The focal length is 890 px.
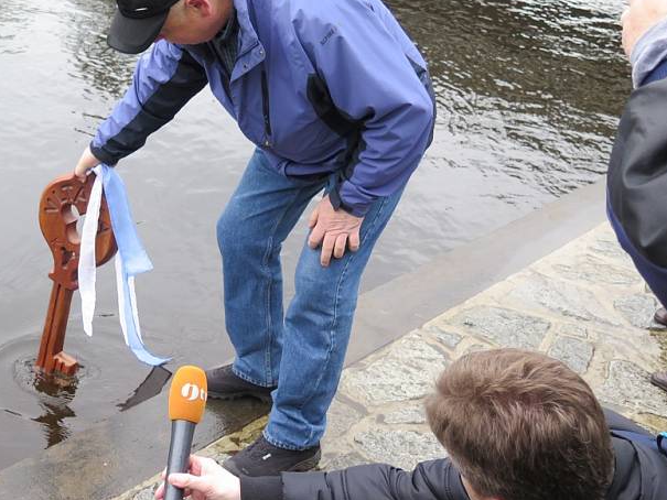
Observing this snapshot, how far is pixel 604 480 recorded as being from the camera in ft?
6.18

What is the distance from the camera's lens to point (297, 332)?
3218mm

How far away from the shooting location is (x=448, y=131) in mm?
9798

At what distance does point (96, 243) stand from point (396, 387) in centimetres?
150

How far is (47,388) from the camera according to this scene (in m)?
4.74

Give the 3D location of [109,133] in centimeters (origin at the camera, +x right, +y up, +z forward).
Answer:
(-90, 47, 353)

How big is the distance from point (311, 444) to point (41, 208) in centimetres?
161

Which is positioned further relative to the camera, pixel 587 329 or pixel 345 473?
pixel 587 329

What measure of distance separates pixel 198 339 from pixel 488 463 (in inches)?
159

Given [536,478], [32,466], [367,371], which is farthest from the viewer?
[367,371]

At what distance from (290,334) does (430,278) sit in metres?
2.04

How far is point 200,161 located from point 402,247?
2.17 meters

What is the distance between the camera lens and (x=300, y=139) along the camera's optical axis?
9.67 ft

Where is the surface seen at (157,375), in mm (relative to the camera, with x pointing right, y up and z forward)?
(-1041, -738, 5213)

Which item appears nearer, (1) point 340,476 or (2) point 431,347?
(1) point 340,476

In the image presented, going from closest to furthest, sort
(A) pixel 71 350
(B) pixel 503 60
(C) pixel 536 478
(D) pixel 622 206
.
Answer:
1. (D) pixel 622 206
2. (C) pixel 536 478
3. (A) pixel 71 350
4. (B) pixel 503 60

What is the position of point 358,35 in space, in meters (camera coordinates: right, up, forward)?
(0.08, 0.65, 2.70)

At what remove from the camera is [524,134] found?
995 centimetres

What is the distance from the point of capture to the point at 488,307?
15.9ft

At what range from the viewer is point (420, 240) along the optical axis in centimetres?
751

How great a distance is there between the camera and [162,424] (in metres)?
3.74

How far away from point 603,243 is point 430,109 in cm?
339

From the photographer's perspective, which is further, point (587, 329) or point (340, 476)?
point (587, 329)
